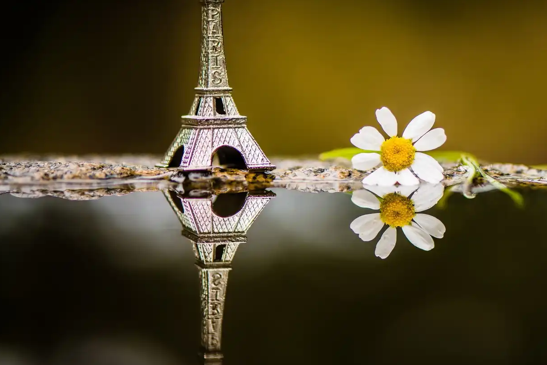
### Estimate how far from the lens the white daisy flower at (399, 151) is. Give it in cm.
25.7 cm

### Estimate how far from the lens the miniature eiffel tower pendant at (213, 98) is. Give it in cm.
28.1 cm

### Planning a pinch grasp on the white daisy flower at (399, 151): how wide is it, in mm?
20 mm

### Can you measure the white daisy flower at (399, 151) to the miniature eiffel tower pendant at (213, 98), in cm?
5.1 cm

